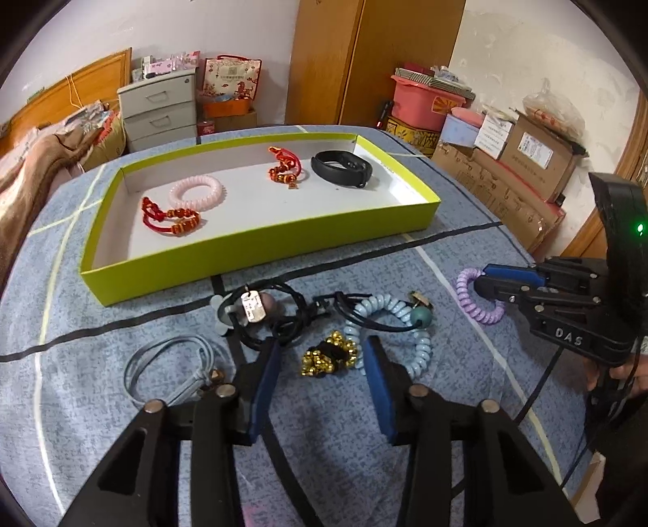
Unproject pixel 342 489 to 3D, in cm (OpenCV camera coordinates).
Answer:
(1.0, 9.5, 8.3)

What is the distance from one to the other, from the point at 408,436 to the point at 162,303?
0.15 m

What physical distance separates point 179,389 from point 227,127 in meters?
1.59

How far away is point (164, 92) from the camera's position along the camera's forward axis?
2.404 ft

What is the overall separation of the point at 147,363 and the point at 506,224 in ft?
2.43

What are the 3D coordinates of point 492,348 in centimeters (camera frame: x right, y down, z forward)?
(12.5, 5.0, 14.4)

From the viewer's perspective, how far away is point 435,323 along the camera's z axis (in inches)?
5.96

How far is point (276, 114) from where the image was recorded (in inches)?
58.83

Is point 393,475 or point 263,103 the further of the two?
point 263,103

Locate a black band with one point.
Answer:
[342, 168]

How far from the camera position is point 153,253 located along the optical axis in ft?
0.37

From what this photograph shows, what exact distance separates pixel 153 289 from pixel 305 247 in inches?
4.10

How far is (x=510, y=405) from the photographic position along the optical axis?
0.12 metres

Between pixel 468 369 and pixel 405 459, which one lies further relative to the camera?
pixel 468 369

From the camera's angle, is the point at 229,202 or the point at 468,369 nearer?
the point at 468,369

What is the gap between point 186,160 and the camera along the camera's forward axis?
207 millimetres

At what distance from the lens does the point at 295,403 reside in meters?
0.11

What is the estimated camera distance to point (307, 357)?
0.390 ft

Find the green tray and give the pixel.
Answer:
(243, 264)

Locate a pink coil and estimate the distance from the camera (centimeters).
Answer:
(197, 193), 20.1 centimeters

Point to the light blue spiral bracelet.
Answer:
(421, 345)
